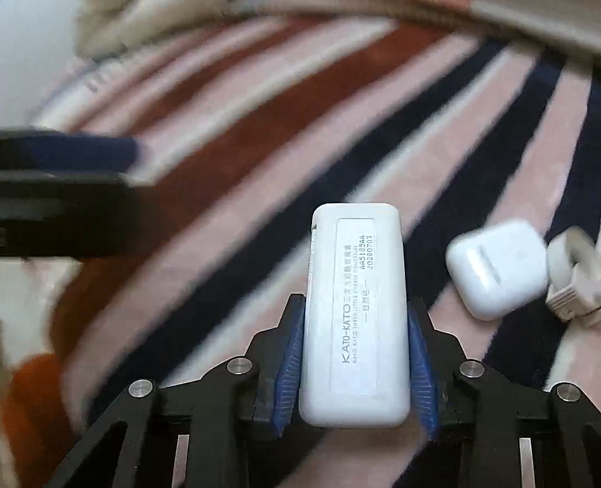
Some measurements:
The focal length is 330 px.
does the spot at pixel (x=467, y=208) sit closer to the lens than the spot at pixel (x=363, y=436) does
no
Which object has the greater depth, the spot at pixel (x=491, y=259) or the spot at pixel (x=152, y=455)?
The spot at pixel (x=491, y=259), it's more distant.
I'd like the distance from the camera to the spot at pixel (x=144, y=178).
It's 23.9 cm away.
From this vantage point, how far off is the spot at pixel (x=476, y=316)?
The spot at pixel (x=476, y=316) sits about 12.9 cm away.
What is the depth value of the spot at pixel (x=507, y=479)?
I'd estimate 4.0 cm.
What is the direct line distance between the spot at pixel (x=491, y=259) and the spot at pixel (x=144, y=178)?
About 24.2 cm apart.
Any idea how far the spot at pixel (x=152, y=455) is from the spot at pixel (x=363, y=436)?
8.7 cm
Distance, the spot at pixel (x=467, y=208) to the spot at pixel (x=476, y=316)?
6.4 cm or so.
